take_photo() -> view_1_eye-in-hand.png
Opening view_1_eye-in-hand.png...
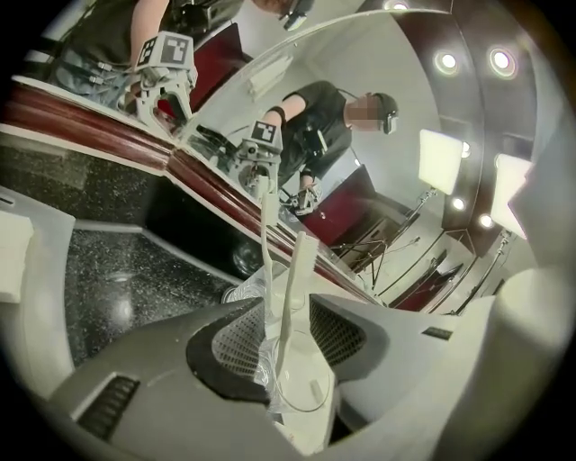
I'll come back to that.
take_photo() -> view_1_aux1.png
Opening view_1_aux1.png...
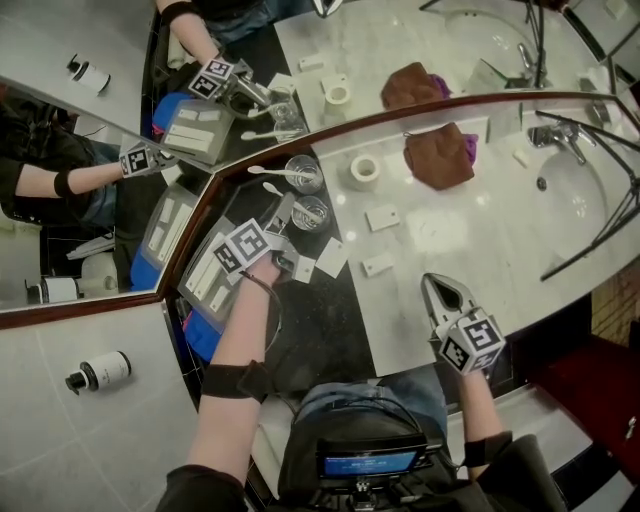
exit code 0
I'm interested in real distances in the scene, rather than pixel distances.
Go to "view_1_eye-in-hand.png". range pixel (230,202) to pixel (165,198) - 8.5 centimeters
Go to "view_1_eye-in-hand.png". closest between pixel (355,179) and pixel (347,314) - pixel (347,314)
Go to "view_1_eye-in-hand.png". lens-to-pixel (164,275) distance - 13.6 centimeters
